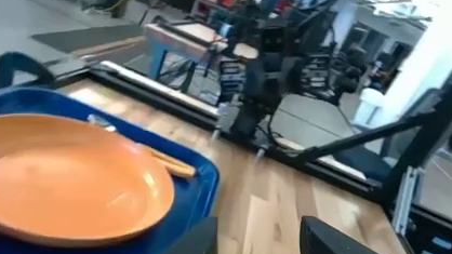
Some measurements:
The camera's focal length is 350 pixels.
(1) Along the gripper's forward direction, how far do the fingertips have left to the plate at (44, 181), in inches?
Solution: Roughly 11 inches
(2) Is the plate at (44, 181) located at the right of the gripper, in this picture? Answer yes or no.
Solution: No
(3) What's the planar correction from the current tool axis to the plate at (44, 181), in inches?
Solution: 9 inches to the left, 4 inches down
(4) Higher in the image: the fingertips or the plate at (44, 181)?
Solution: The plate at (44, 181)
